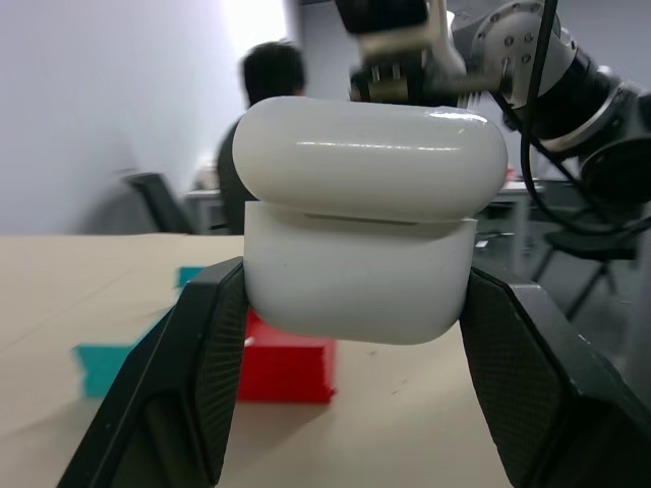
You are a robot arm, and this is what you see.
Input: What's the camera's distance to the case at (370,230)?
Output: 83 mm.
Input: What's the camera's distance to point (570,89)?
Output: 256 mm.
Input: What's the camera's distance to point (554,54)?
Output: 245 mm.
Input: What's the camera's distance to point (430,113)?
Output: 76 mm.
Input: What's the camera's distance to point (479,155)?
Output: 73 mm.
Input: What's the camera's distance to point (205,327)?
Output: 67 mm.
